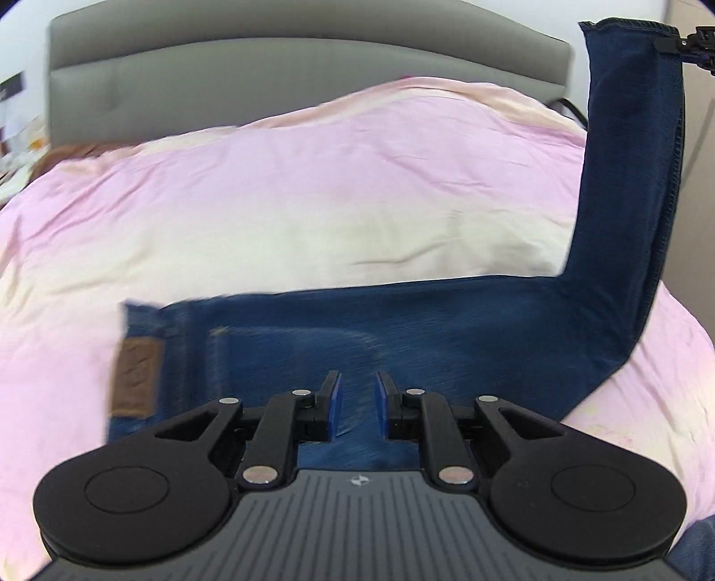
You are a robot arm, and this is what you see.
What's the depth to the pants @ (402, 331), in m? around 0.336 m
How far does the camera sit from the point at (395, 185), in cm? around 56.8 cm
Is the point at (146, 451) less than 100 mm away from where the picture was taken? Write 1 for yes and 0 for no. 1
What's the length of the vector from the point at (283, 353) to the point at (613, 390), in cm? around 42.2 cm
